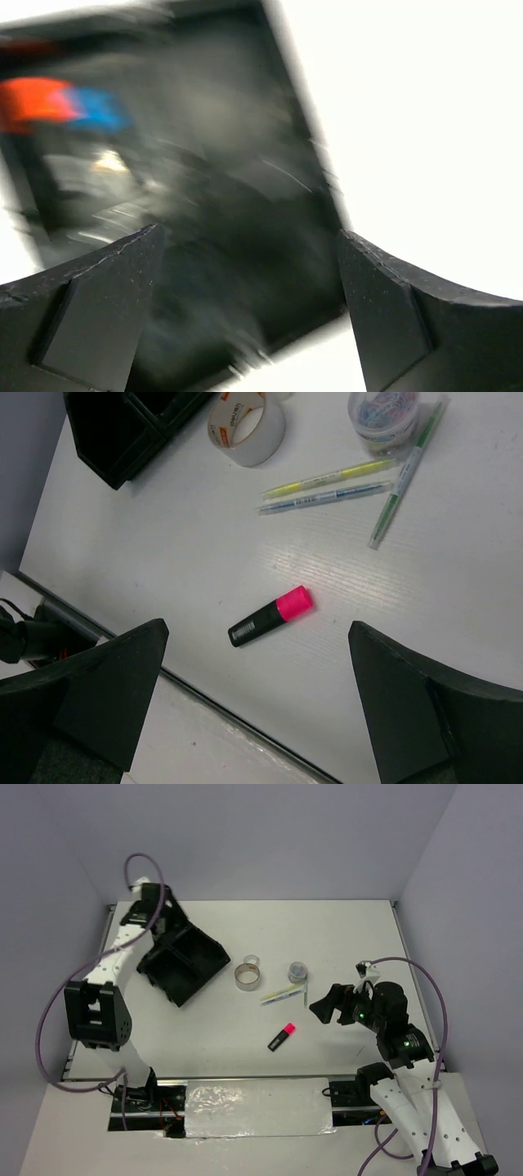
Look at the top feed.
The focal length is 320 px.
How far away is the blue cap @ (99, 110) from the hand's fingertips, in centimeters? Something like 21.9 cm.
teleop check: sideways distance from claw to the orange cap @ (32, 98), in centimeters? 19.2 cm left.
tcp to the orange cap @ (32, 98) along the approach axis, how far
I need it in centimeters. Approximately 15.7 cm.
